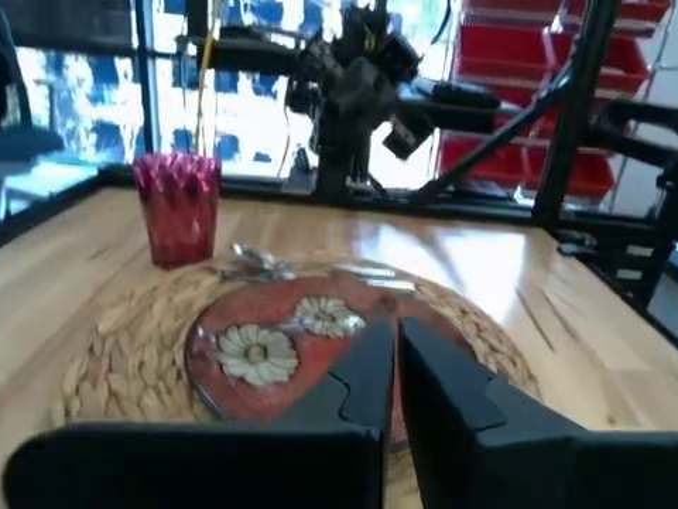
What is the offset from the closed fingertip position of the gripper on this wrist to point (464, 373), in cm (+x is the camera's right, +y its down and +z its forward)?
(0.6, -0.1, -3.6)

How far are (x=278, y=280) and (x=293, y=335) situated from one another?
76 millimetres

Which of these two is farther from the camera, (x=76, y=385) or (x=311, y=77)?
(x=311, y=77)

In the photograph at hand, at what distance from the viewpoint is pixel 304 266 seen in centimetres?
52.4

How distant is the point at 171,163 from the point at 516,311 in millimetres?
397

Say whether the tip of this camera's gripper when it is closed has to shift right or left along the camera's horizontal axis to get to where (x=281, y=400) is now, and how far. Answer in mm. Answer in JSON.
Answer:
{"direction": "left", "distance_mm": 52}

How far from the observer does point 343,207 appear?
29.61 inches

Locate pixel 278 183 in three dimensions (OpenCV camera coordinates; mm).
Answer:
(-102, -122, 788)

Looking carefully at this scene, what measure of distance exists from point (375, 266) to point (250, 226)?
201 millimetres

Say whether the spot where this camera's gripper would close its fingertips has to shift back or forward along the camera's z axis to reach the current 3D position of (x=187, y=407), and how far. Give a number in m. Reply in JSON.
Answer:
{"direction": "forward", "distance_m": 0.195}

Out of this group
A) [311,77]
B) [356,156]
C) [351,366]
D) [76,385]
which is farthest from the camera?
[356,156]

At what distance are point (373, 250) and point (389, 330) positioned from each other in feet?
1.663

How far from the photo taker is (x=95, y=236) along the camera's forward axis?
0.570 metres

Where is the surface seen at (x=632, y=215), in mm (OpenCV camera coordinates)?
(511, -68, 775)

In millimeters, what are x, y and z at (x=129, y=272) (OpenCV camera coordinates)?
(-224, 19, 496)

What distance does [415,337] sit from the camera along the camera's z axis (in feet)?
0.299

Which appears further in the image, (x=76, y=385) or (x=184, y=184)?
(x=184, y=184)

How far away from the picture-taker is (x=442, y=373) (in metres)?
0.073

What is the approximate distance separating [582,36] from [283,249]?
20.88 inches

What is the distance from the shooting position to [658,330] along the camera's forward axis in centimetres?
47.0

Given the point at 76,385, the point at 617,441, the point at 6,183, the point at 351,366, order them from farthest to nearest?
the point at 6,183, the point at 76,385, the point at 351,366, the point at 617,441

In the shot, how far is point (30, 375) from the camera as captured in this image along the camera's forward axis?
1.128 ft

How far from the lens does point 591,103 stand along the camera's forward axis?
67.3 centimetres

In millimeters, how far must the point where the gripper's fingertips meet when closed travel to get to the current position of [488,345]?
316

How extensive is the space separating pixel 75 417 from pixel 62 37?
343.0 centimetres

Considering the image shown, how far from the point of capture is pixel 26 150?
2.455 meters

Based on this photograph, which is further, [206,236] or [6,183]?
[6,183]
